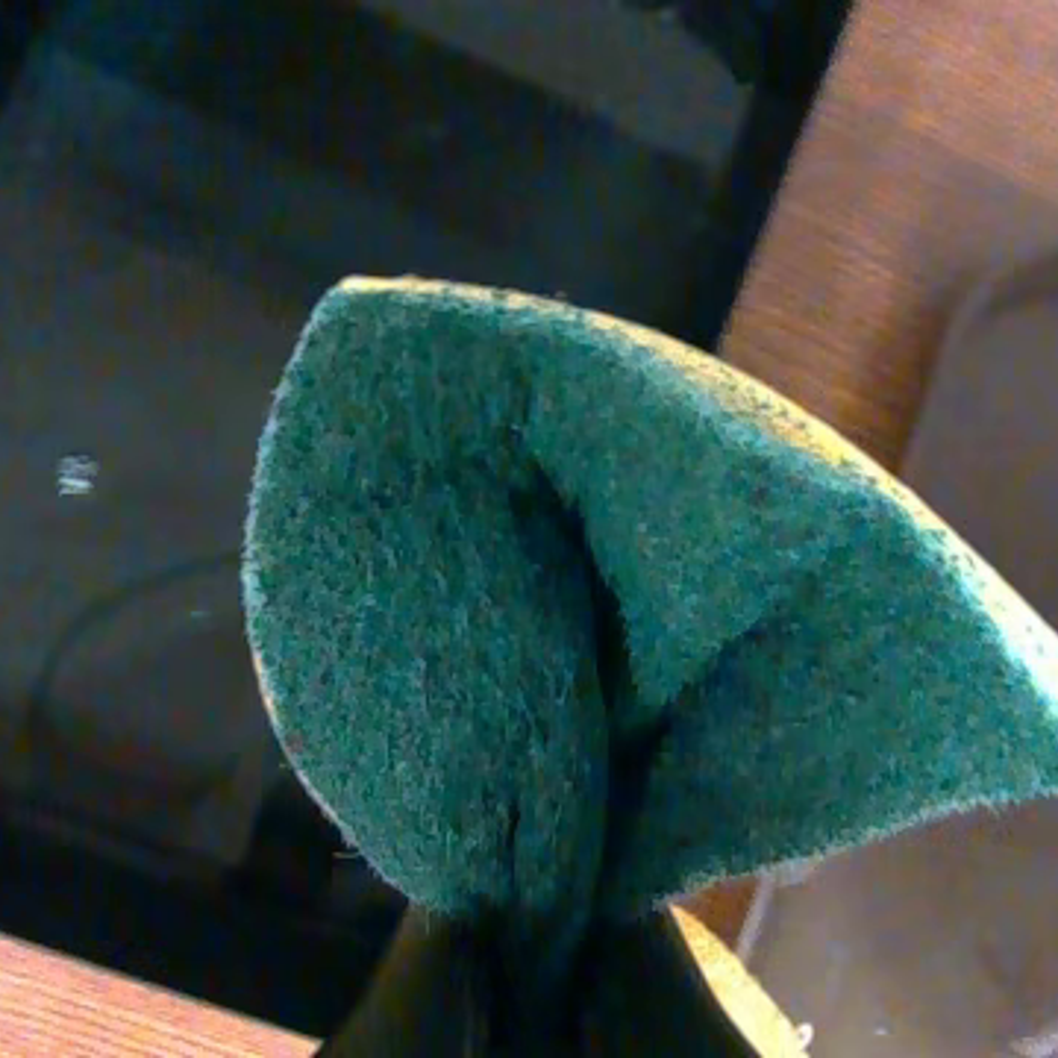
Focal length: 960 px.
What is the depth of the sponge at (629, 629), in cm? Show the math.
Real size ≈ 4.9 cm
Edges: (410, 894), (807, 417)
Size in pixels = √((807 - 410)² + (894 - 417)²) = 621 px
Depth = focal length × real size / size in pixels = 960 × 4.9 / 621 = 7.6 cm
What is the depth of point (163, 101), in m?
0.23
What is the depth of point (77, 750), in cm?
22.0
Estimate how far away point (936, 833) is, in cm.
25.4
